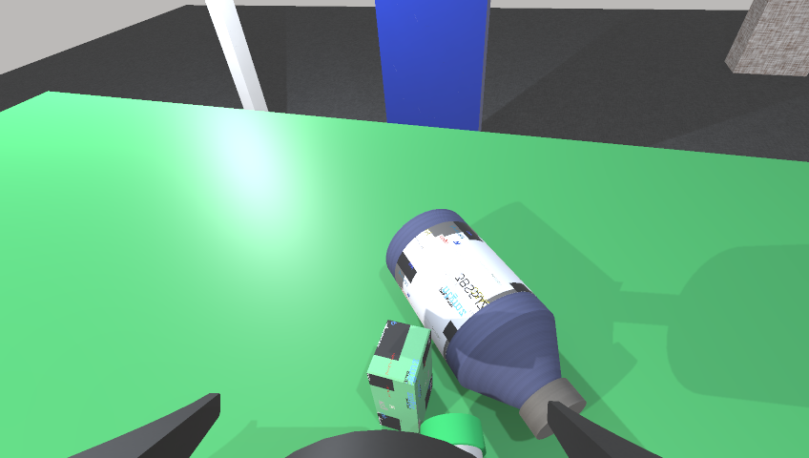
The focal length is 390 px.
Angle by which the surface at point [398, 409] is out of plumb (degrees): 0
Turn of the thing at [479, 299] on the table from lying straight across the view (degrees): 64
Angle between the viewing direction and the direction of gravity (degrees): 48
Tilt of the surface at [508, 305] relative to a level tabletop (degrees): 3
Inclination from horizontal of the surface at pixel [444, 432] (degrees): 16
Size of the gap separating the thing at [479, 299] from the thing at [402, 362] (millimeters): 7
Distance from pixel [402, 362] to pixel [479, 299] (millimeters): 53
